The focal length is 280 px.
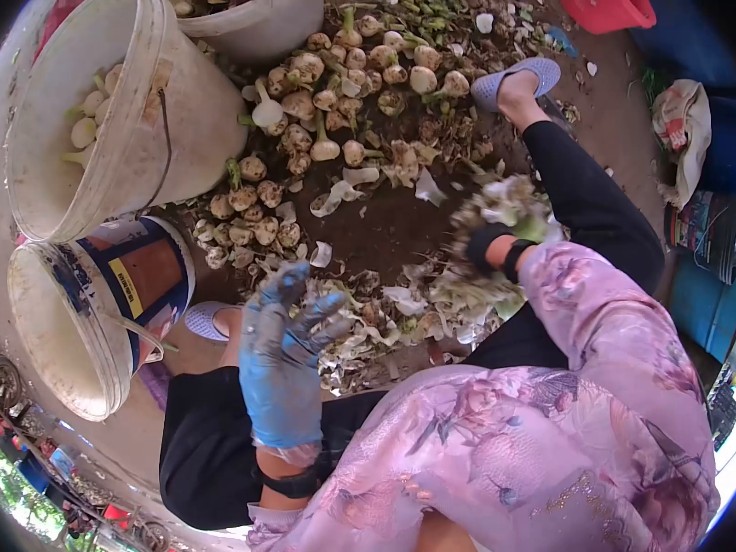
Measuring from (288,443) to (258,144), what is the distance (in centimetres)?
49.6

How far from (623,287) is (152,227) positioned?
2.334 ft

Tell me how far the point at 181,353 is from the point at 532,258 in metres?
0.806

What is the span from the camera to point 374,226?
55.1 cm

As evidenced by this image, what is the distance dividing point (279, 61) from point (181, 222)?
389 millimetres

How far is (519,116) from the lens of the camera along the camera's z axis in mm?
389

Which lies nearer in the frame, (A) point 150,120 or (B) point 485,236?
(A) point 150,120

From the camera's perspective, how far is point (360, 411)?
0.374 m

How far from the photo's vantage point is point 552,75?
384 mm

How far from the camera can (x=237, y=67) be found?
0.394 metres

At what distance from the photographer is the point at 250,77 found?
406 millimetres

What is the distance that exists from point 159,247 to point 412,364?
61.6cm

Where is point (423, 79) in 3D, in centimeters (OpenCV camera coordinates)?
(10.1, -34.9, 40.6)

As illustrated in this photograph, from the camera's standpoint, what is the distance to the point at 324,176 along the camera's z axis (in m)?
0.498

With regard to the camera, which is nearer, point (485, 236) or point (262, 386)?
point (262, 386)

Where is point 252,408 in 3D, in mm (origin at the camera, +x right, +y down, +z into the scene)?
(-83, 96, 177)

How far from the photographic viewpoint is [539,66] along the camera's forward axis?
0.366m

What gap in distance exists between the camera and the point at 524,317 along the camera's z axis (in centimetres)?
40.2

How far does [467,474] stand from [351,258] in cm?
46.3

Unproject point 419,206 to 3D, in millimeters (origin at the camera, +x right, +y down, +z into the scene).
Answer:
(103, -139, 544)
